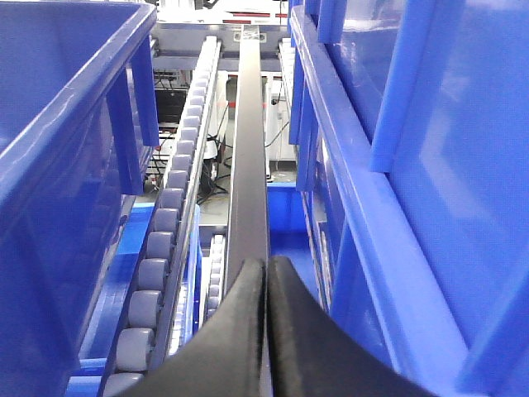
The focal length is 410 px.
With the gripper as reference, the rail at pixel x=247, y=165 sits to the left.
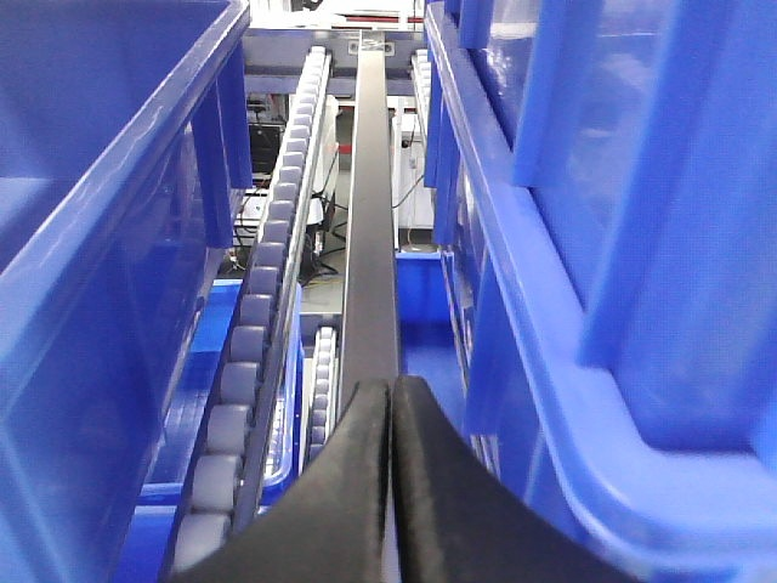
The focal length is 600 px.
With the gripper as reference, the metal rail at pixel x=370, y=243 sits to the left.
